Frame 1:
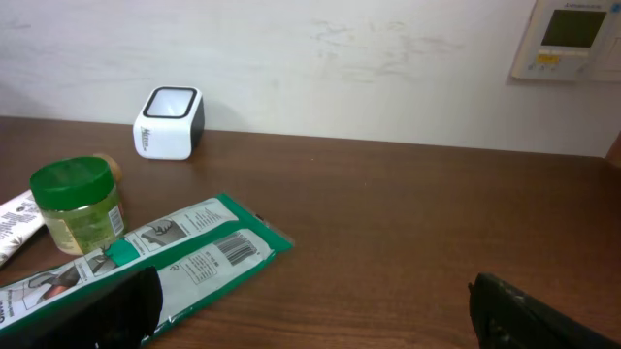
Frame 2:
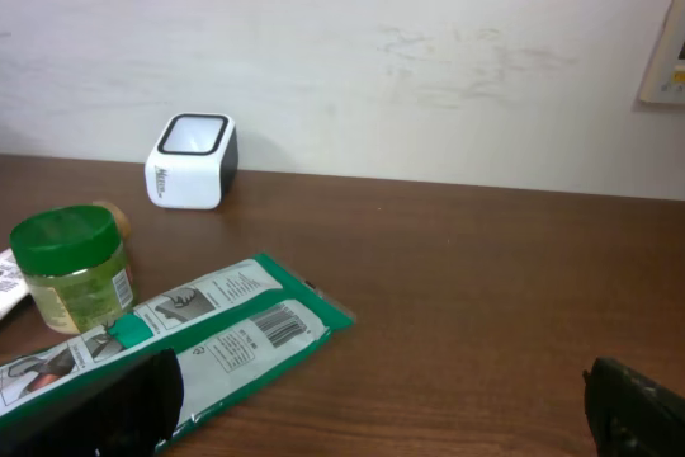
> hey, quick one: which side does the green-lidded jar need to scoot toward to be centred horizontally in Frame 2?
Right
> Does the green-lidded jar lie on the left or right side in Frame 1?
Left
